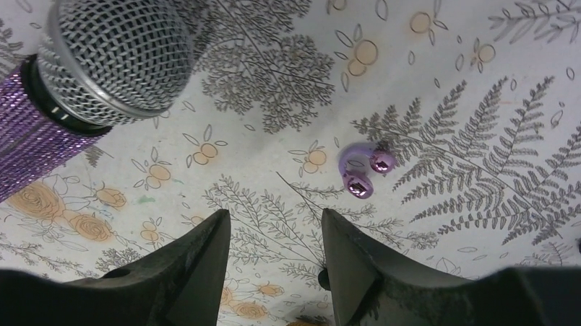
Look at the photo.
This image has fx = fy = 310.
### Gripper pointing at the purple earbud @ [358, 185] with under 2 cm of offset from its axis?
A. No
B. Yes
A

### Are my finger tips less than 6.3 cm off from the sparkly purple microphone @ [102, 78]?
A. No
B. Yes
A

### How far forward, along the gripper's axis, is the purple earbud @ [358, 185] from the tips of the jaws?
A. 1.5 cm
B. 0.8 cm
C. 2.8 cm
C

